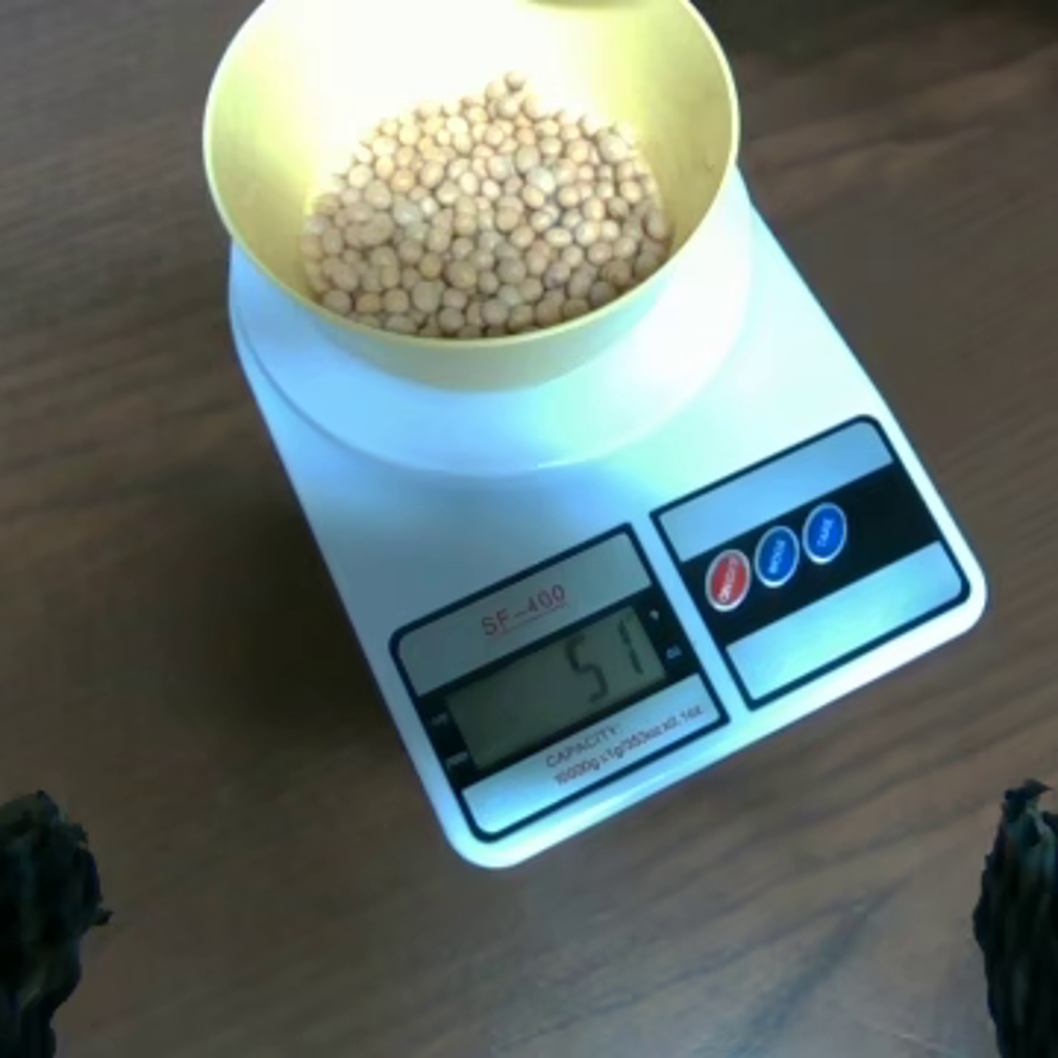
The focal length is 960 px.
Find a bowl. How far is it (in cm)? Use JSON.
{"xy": [700, 218], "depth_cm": 20.8}
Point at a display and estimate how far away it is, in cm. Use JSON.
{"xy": [568, 692], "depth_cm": 23.3}
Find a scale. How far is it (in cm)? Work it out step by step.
Position in the image: (345, 530)
Edges: (334, 577), (833, 328)
Span in pixels = √((833 − 334)² + (577 − 328)²) = 558 px
Physical span ≈ 15.1 cm
Distance from the camera = focal length × physical span / span in pixels = 960 × 15.1 / 558 = 26.0 cm
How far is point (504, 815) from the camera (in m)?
0.225
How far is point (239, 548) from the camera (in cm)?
26.4
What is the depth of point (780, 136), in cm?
31.5
